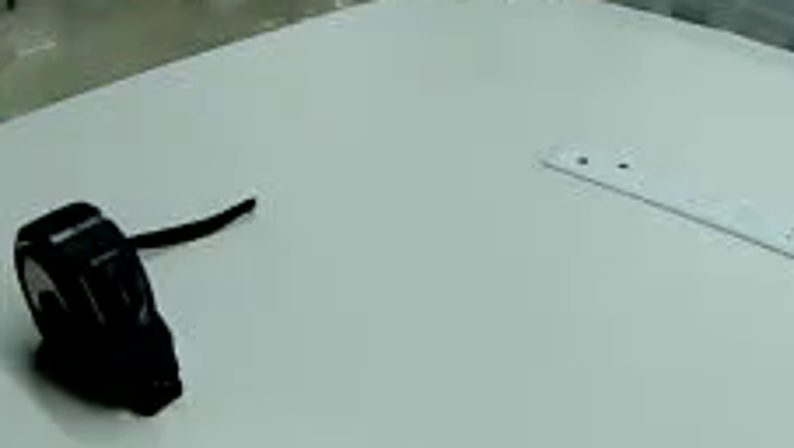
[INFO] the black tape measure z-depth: 33.1 centimeters.
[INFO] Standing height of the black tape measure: 8.2 centimeters.
